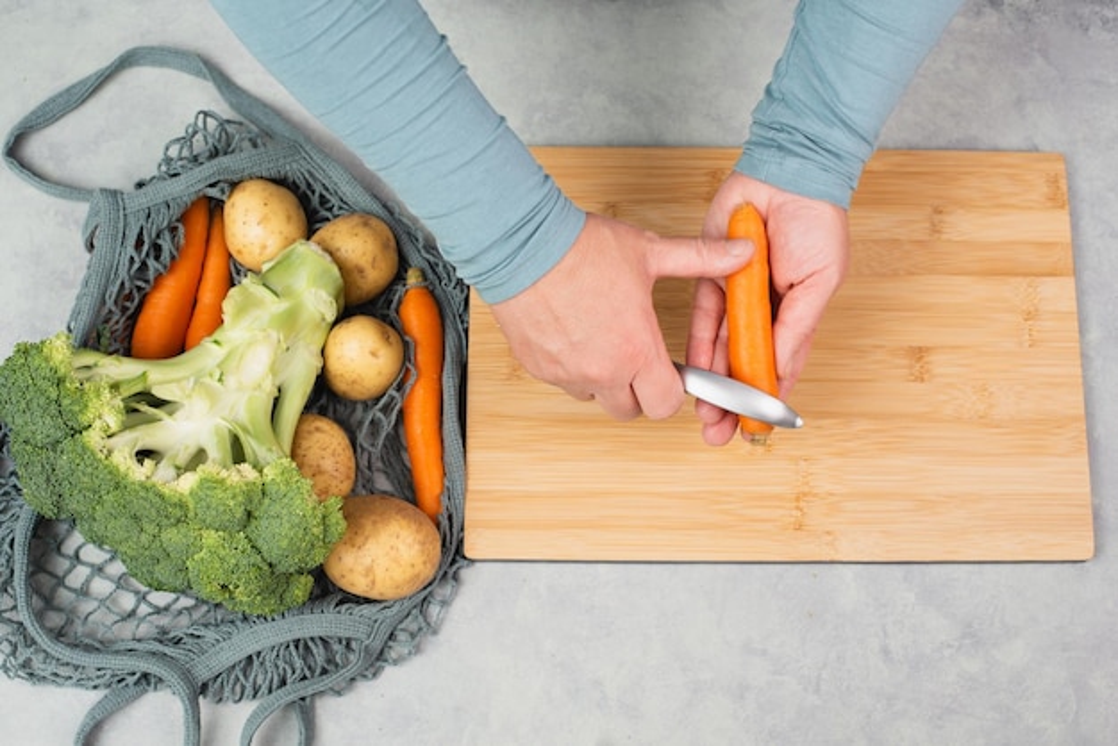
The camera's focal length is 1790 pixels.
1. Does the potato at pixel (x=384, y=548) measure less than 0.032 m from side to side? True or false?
False
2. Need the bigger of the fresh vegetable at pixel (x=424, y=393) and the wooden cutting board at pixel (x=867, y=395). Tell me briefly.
The wooden cutting board, in real size.
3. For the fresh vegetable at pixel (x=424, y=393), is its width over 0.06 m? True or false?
False
